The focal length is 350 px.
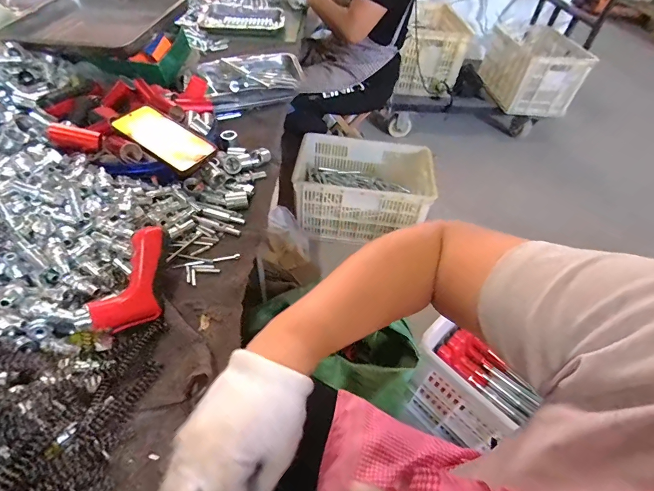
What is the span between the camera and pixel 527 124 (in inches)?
78.41

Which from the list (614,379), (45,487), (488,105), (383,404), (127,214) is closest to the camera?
(614,379)

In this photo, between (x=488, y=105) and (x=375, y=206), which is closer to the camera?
(x=375, y=206)

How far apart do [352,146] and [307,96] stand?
0.254 m

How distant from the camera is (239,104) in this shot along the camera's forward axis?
0.769m

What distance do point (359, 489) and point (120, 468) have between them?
0.267 metres

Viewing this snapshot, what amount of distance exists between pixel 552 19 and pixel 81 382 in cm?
261.6

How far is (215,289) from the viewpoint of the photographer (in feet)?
1.496

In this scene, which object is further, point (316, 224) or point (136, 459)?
point (316, 224)

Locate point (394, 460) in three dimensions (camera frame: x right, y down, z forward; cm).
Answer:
(8.7, 27.3, 45.2)

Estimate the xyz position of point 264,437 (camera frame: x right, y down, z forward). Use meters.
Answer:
(-0.036, 0.111, 0.205)

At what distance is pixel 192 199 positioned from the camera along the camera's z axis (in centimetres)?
54.3

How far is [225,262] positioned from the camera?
1.613 feet

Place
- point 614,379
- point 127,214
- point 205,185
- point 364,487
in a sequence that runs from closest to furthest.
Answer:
point 614,379 < point 364,487 < point 127,214 < point 205,185

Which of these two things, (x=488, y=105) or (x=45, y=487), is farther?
(x=488, y=105)

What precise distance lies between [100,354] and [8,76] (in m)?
0.592

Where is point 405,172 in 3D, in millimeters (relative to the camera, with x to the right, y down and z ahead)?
(314, -293, 1425)

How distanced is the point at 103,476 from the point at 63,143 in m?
0.449

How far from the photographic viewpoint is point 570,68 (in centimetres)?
160.1

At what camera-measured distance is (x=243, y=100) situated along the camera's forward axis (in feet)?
2.526

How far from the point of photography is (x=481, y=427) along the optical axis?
743 mm

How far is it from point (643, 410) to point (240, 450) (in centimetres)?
20.3

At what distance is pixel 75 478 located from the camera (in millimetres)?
306
